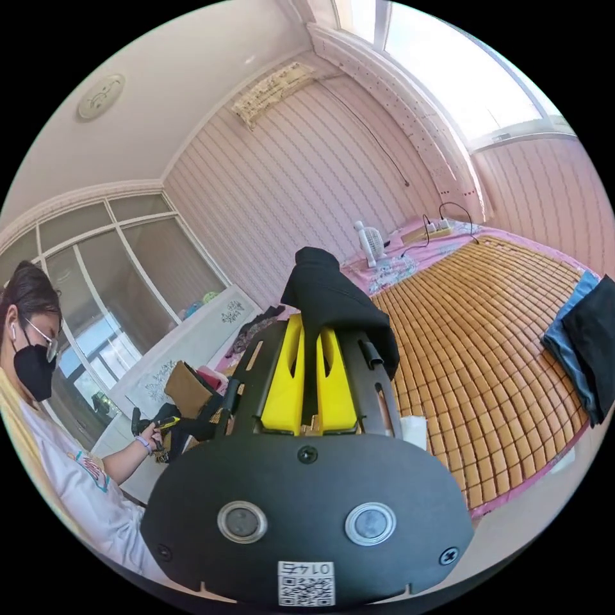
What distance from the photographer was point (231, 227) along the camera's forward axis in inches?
73.33

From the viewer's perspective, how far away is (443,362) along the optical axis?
34.8 cm

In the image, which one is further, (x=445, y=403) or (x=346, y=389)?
(x=445, y=403)

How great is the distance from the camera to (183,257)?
179.5 centimetres

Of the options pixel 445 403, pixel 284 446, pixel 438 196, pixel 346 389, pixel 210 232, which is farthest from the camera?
pixel 210 232

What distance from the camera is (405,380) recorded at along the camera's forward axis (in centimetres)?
38.7

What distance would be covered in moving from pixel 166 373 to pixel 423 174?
9.772 ft

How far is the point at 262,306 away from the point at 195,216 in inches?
59.09

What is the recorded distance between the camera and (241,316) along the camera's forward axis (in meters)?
2.001

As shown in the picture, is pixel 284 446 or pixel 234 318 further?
pixel 234 318

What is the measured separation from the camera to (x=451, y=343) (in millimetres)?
371

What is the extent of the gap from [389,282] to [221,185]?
208.2 centimetres

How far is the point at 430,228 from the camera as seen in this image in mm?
903

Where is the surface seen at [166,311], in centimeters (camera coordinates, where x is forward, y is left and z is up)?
(139.2, 135.3, 2.3)

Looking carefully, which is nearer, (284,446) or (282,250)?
(284,446)

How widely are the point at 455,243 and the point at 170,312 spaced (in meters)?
2.212

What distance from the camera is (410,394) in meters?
0.349

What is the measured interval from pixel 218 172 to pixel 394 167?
192.3 cm

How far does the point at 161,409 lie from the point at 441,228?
2026mm

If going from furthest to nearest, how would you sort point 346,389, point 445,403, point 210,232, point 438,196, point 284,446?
point 210,232 → point 438,196 → point 445,403 → point 346,389 → point 284,446

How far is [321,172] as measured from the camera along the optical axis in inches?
58.03

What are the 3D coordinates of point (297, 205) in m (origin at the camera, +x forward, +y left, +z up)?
(1.673, 0.117, 1.114)

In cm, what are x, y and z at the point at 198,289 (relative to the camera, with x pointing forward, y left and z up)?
(185.9, 128.0, 27.4)
